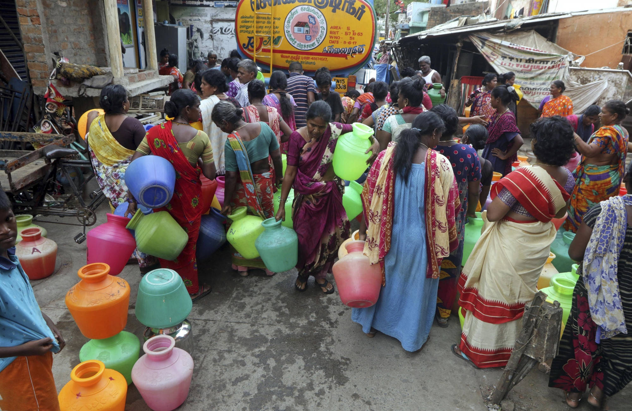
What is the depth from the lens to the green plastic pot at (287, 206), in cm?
375.0
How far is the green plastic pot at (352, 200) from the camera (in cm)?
391.4
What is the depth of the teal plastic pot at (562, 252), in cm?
355.9
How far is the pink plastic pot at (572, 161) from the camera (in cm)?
536.3
